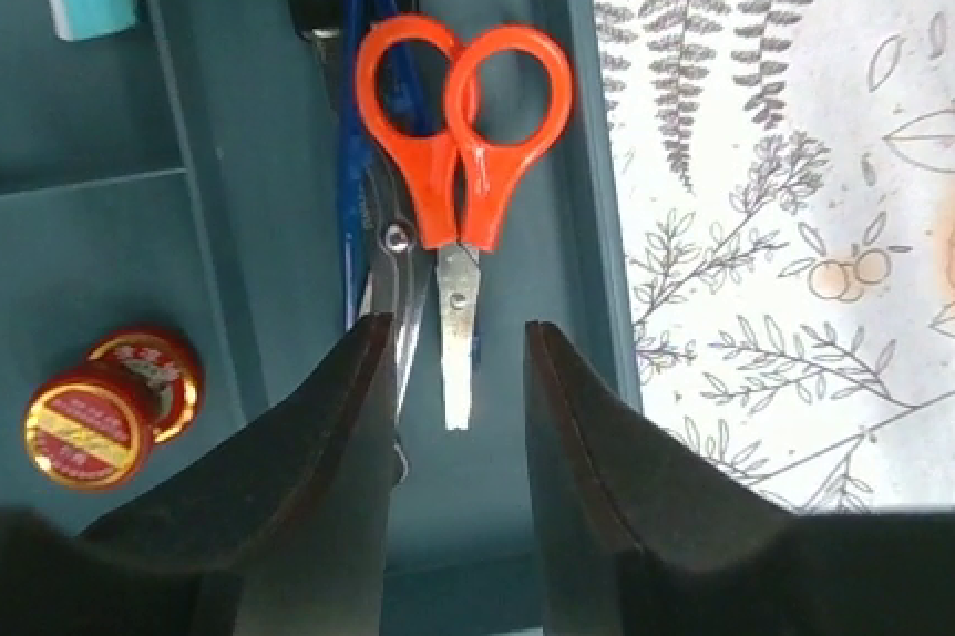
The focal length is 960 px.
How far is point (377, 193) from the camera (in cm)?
19.9
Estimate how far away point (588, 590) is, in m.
0.070
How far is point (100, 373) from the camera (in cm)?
19.2
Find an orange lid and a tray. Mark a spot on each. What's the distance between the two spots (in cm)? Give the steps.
Orange lid: at (89, 411), depth ≈ 19.0 cm
Tray: at (45, 185), depth ≈ 18.8 cm
Offset across the image ≈ 4.6 cm
Depth offset = 19.0 − 18.8 = 0.2 cm
Distance = √(offset across the image² + depth offset²) = √(4.6² + 0.2²) = 4.6 cm
